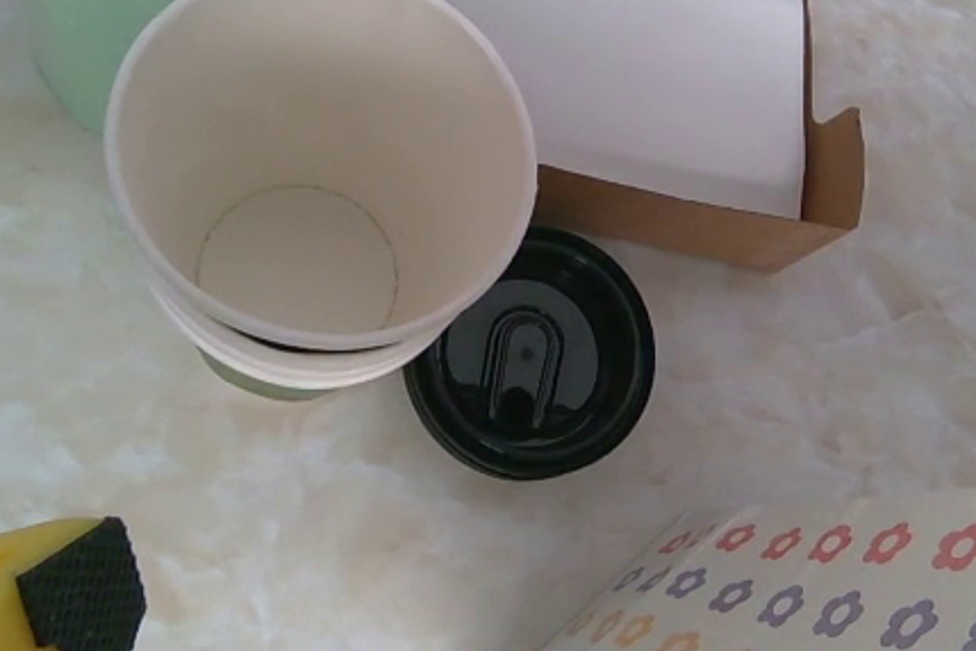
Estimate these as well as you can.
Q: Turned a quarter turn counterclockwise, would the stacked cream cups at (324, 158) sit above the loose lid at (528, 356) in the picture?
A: No
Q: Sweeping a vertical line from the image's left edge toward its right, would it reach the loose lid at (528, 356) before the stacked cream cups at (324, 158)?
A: No
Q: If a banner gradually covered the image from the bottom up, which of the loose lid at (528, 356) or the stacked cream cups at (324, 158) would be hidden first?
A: The loose lid
